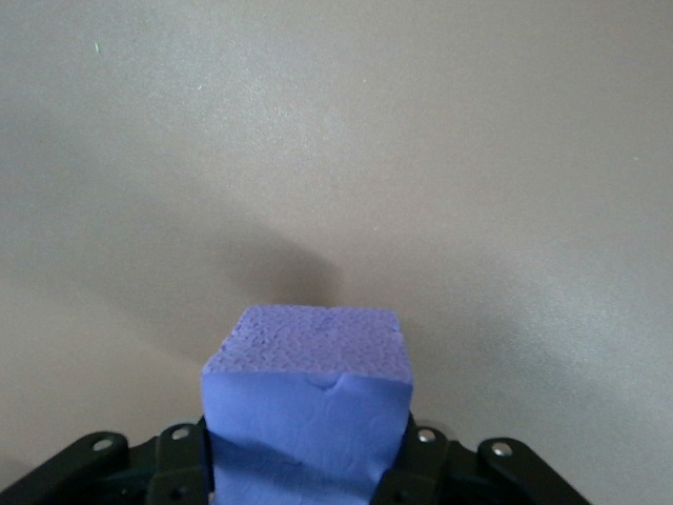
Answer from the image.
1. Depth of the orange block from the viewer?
no orange block visible
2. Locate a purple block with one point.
column 304, row 409
